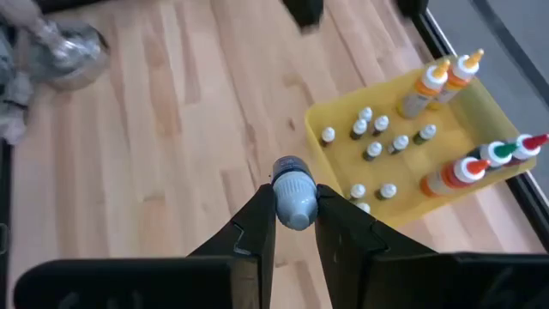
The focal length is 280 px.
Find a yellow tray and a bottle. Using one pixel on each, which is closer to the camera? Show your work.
Yellow tray: pixel (473, 124), depth ≈ 42.9 cm
Bottle: pixel (430, 84), depth ≈ 36.8 cm
Depths: 36.8 < 42.9
Answer: bottle
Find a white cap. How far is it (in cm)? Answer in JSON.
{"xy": [328, 133], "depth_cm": 40.1}
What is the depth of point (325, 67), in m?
0.49
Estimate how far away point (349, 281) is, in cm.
7.3
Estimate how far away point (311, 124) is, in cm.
41.5
